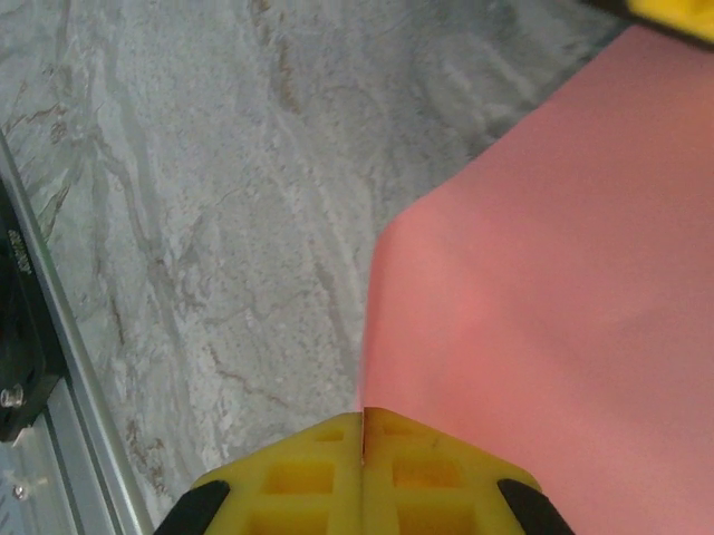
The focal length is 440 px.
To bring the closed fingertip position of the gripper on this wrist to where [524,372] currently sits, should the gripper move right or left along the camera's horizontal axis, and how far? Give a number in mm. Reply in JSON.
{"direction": "right", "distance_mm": 38}

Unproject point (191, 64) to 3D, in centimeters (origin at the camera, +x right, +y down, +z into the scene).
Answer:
(-8.0, -9.8, 20.6)

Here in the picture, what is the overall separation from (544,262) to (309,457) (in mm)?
69

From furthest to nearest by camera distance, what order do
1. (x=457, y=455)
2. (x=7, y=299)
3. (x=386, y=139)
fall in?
1. (x=7, y=299)
2. (x=386, y=139)
3. (x=457, y=455)

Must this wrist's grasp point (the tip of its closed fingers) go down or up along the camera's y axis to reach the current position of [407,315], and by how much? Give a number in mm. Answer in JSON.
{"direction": "up", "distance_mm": 22}

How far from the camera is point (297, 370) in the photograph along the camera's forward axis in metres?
0.147

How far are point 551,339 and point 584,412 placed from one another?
0.017 m

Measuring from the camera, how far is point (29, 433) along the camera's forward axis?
0.255m

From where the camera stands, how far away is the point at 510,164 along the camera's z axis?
11.2 centimetres

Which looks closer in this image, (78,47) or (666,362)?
(666,362)

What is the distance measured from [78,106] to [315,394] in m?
0.253

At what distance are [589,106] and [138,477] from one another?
8.59 inches

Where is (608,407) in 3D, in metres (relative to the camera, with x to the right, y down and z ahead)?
(0.054, 0.030, 0.093)

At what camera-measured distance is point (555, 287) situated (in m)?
0.101

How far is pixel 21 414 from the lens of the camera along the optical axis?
0.245m

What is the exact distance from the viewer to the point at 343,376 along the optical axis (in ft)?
0.446

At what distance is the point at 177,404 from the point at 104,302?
8.2cm

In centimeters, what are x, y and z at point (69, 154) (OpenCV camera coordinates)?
(-18.1, -7.1, 27.1)

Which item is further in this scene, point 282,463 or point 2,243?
point 2,243

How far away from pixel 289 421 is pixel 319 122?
0.105 meters

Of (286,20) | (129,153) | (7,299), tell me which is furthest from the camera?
(7,299)

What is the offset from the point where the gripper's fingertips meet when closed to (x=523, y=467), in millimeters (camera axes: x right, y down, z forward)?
(38, 12, 9)

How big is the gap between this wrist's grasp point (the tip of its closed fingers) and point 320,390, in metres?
0.049

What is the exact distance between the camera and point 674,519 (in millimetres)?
86

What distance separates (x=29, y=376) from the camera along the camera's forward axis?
24.3cm

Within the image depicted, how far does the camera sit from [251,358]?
15.9 centimetres

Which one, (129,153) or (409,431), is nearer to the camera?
(409,431)
